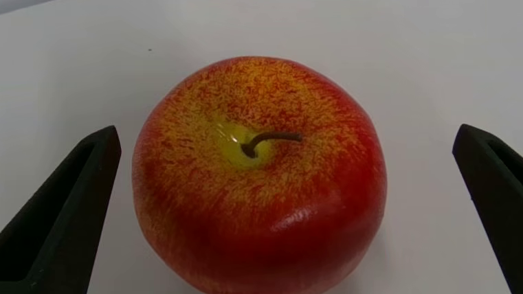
Grasp planning: width of the apple? [inches] Maybe 3.0 inches.
